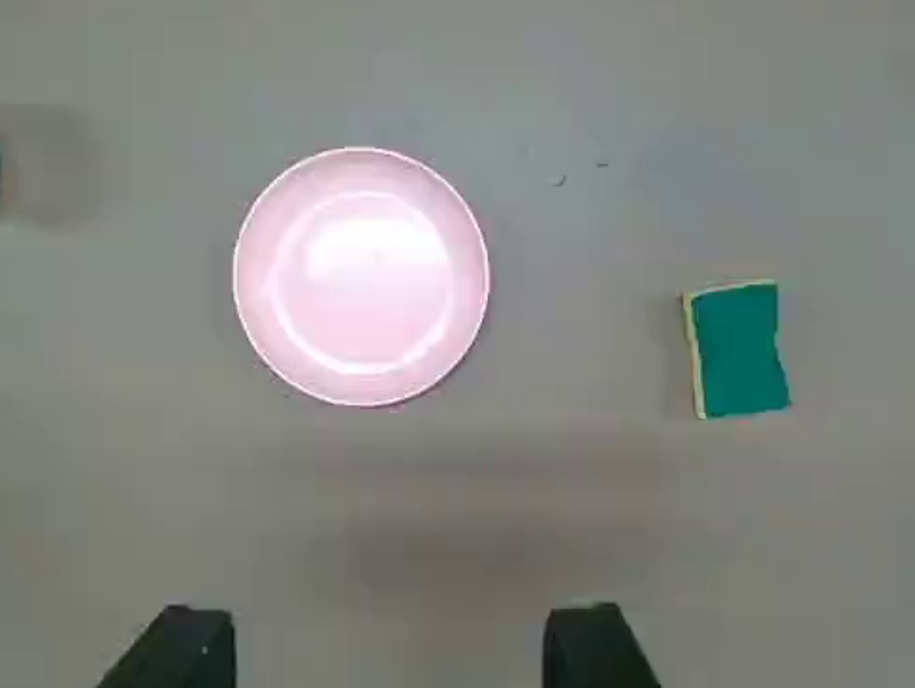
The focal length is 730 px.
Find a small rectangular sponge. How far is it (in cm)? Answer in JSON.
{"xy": [737, 351], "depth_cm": 56.8}
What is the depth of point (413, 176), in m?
0.56
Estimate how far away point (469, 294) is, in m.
0.57
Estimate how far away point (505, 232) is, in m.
0.58
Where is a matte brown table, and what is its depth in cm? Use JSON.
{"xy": [887, 100], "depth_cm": 56.5}
